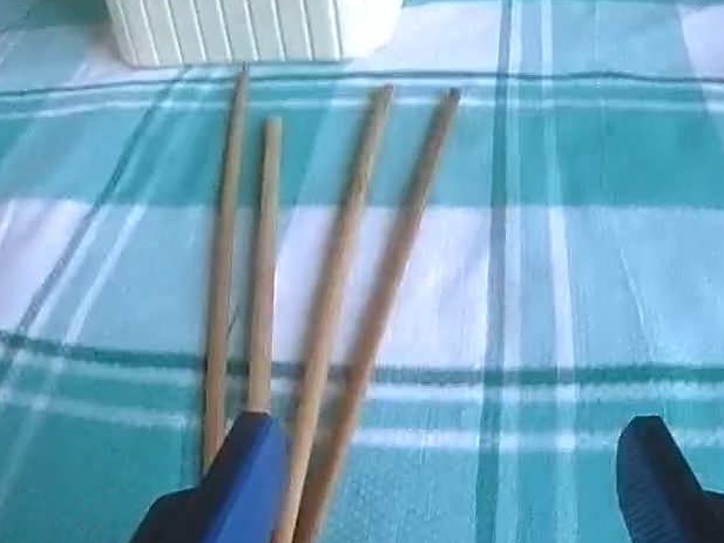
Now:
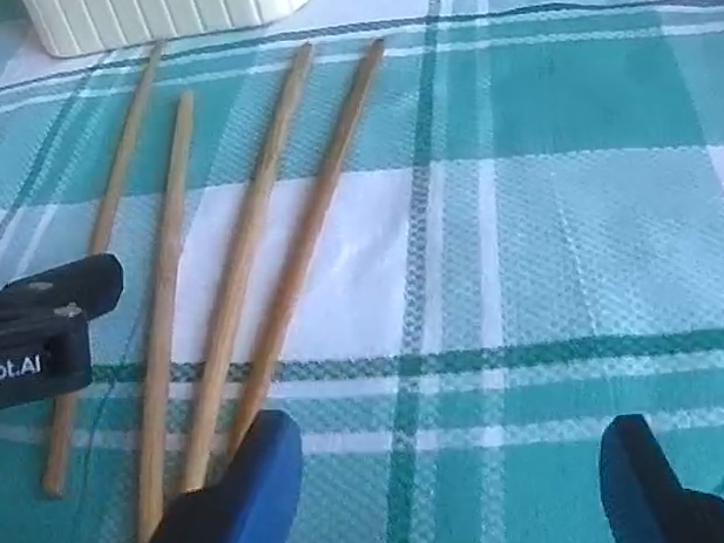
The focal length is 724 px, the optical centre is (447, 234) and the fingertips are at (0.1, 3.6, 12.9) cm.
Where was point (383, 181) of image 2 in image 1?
[464, 218]
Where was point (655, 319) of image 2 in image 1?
[702, 354]
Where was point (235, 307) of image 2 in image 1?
[332, 317]
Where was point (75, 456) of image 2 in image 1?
[176, 438]
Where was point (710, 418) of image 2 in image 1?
out of view
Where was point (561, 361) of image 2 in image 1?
[623, 383]
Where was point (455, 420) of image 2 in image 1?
[533, 426]
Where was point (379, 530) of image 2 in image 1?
[469, 515]
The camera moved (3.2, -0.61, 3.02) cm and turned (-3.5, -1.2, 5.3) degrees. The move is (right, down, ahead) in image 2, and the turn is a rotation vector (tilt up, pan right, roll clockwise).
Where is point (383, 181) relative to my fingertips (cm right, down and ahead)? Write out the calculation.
Same point in image 1: (464, 218)
Lens distortion: small
With the camera's turn undone = (464, 218) rotated by (3.5, 1.2, -5.3) degrees = (476, 171)
Parallax in x = 476 − 383 = 93 px
Pixels from centre = 476 − 447 = 29 px
Depth = (focal length × move right − pixels from centre × move ahead) ÷ parallax = (724 × 3.2 − 29 × 3.02) ÷ 93 = (2316.8 − 87.58) ÷ 93 = 2229.22 ÷ 93 = 24.0 cm
Right of the camera = (x − centre x) × depth ÷ focal length = (383 − 447) × 24.0 ÷ 724 = -2.1 cm
Down from the camera = (y − centre y) × depth ÷ focal length = (181 − 234) × 24.0 ÷ 724 = -1.8 cm
Offset = (right, down, depth) − fingertips = (-2.1, -1.8, 24.0) − (0.1, 3.6, 12.9) = (-2.2, -5.4, 11.1) cm
Would closing now pinch that exact spot? no
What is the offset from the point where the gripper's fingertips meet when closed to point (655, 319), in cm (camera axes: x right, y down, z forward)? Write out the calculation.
Same point in image 1: (702, 354)
Lens distortion: too large to triangulate
Depth ≈ 18.9 cm
Right of the camera ≈ 5.6 cm
Down from the camera ≈ 2.3 cm
Offset = (right, down, depth) − fingertips = (5.6, 2.3, 18.9) − (0.1, 3.6, 12.9) = (5.5, -1.3, 6.0) cm
Would closing now pinch that exact spot? no
